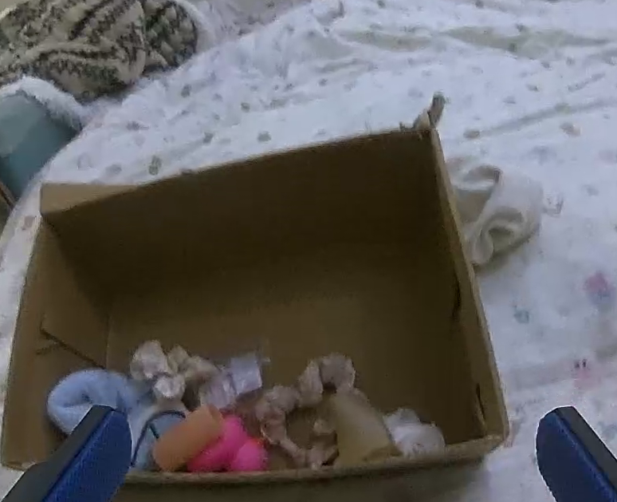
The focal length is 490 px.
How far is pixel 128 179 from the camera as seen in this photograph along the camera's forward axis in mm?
629

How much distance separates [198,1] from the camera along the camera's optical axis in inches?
60.47

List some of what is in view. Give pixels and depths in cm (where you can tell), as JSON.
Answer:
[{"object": "light blue plush sock", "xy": [83, 394]}, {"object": "pink toy", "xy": [230, 446], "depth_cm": 27.6}, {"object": "orange roll", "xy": [186, 438], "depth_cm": 27.0}, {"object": "open cardboard box", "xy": [262, 231], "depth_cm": 35.8}, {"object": "white folded cloth", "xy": [501, 215], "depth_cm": 35.2}]

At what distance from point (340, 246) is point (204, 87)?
0.665 meters

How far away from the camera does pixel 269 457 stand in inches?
11.60

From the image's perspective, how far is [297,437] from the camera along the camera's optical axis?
300 millimetres

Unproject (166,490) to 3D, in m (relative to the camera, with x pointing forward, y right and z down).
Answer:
(0.286, -0.096, 0.156)

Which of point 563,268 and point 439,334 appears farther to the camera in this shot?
point 563,268

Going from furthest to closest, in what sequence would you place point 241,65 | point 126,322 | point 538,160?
point 241,65, point 538,160, point 126,322

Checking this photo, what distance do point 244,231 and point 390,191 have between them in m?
0.111

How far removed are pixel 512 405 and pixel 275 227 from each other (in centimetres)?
20.6

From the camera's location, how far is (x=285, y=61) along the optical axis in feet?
3.186

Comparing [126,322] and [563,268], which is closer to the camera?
[563,268]

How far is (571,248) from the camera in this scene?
13.99 inches

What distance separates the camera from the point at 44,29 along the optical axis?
2.686 ft

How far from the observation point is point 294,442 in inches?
11.76

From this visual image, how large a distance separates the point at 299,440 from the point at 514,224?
0.224 meters

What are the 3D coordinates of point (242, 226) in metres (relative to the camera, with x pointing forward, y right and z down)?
(0.353, -0.048, -0.018)
